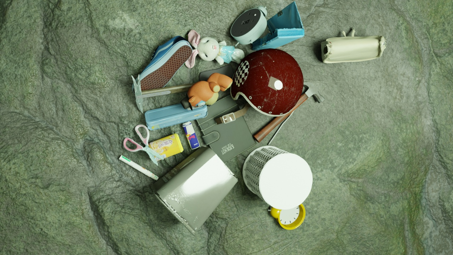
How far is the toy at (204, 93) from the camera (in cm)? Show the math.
Edge pixels: (183, 105), (232, 78)
Actual size ≈ 18.0 cm
Apparent size = sqrt((232 - 183)^2 + (105 - 78)^2) = 56 px
Focal length ≈ 320 px
Depth = focal length * actual size / apparent size = 320 * 18.0 / 56 = 102.9 cm
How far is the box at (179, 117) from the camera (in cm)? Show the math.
Edge pixels: (145, 121), (207, 107)
Actual size ≈ 21.5 cm
Apparent size = sqrt((207 - 145)^2 + (121 - 107)^2) = 64 px
Depth = focal length * actual size / apparent size = 320 * 21.5 / 64 = 107.5 cm
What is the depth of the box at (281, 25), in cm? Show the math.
Edge pixels: (251, 47), (302, 24)
Actual size ≈ 18.1 cm
Apparent size = sqrt((302 - 251)^2 + (47 - 24)^2) = 56 px
Depth = focal length * actual size / apparent size = 320 * 18.1 / 56 = 103.4 cm
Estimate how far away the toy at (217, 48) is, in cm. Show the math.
Edge pixels: (192, 50), (244, 54)
Actual size ≈ 17.6 cm
Apparent size = sqrt((244 - 192)^2 + (54 - 50)^2) = 52 px
Depth = focal length * actual size / apparent size = 320 * 17.6 / 52 = 108.3 cm
